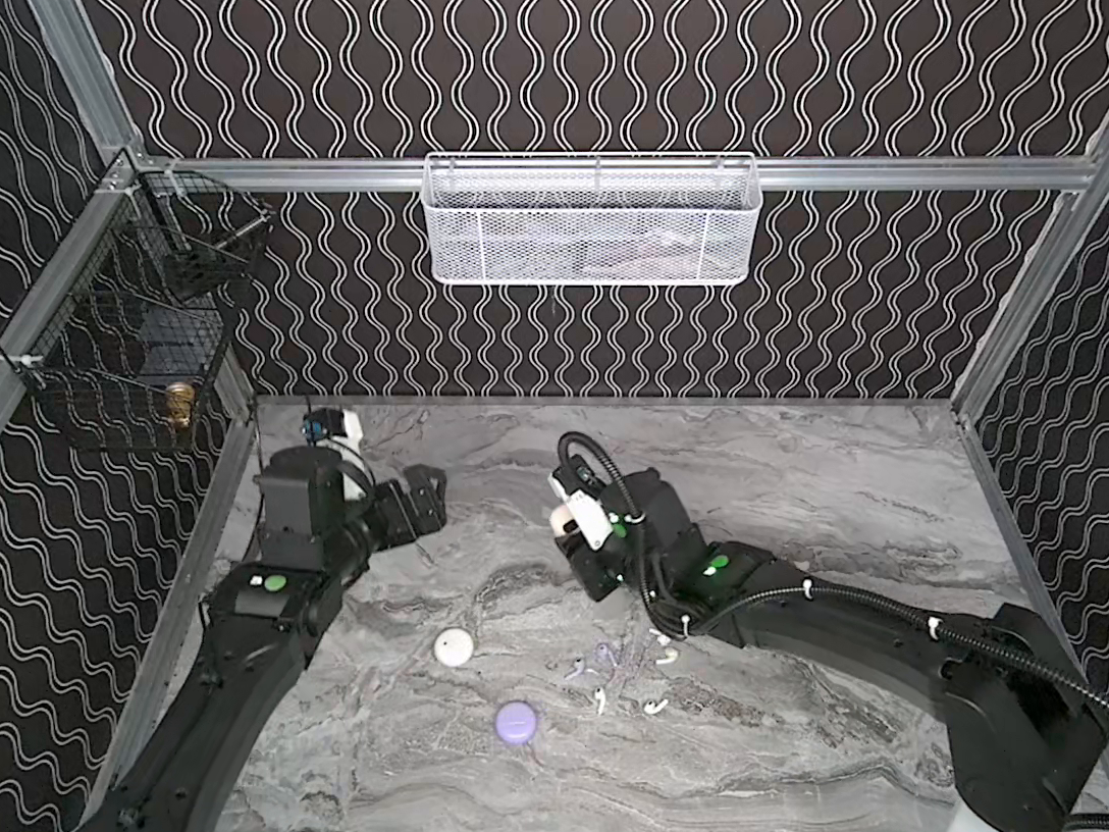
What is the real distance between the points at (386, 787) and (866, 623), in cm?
57.5
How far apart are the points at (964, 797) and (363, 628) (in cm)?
70.7
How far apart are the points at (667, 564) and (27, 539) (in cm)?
64.9
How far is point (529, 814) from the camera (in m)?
0.84
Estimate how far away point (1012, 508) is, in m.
1.16
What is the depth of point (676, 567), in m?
0.67
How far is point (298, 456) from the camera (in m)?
0.63
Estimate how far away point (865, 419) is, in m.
1.21
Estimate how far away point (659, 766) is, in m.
0.87
